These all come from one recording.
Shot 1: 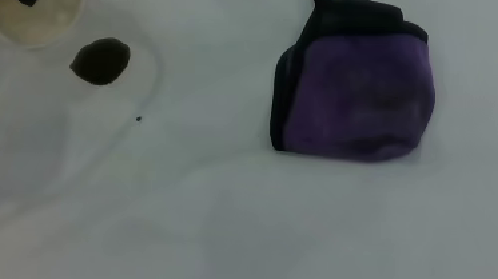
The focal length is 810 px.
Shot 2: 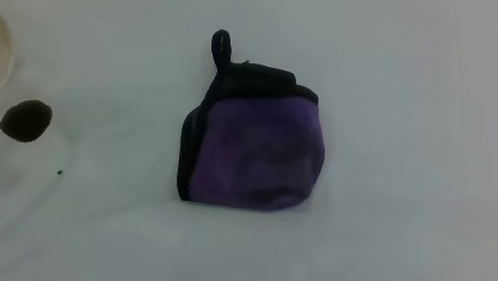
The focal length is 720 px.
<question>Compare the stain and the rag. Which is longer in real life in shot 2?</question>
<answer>the rag</answer>
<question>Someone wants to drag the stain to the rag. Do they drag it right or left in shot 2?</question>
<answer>right</answer>
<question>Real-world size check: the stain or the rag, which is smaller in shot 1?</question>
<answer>the stain</answer>
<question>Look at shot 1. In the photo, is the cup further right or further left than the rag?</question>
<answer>left</answer>
